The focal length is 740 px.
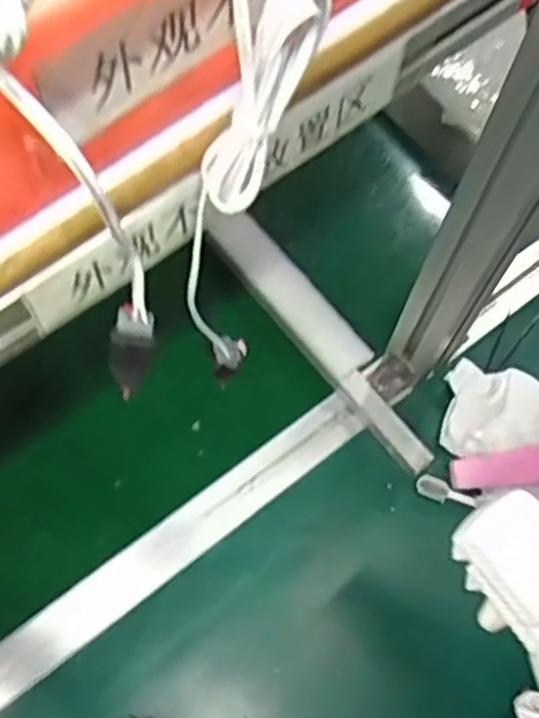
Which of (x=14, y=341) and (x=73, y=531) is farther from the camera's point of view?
(x=73, y=531)

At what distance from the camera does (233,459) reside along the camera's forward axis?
633 mm

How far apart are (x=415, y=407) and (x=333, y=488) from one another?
0.101m

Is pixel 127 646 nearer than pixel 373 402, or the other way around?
pixel 127 646

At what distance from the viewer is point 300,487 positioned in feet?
1.968

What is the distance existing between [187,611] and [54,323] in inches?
14.69

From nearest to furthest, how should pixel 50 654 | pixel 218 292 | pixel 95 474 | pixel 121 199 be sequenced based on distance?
pixel 121 199
pixel 50 654
pixel 95 474
pixel 218 292

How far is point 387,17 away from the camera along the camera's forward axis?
0.893ft

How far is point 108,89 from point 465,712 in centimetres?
51.1

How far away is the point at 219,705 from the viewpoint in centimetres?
54.0

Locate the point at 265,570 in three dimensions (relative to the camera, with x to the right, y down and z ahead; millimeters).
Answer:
(-3, 170, 580)

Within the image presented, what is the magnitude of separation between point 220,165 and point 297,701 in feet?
1.458

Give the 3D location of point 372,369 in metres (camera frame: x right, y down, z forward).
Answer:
(0.088, 0.011, 0.646)

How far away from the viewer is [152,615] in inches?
22.30

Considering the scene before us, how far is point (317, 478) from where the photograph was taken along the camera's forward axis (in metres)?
0.602

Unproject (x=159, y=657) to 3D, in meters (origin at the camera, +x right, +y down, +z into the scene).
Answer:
(-0.086, 0.233, 0.552)

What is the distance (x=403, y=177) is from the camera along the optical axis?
0.805 meters

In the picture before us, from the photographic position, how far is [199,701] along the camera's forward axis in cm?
54.0

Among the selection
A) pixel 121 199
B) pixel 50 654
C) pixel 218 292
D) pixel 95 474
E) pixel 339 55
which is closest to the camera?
pixel 121 199

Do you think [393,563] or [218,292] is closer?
[393,563]

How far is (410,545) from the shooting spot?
1.955 feet

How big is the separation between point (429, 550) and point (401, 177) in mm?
395

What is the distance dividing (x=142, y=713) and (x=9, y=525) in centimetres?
18.7
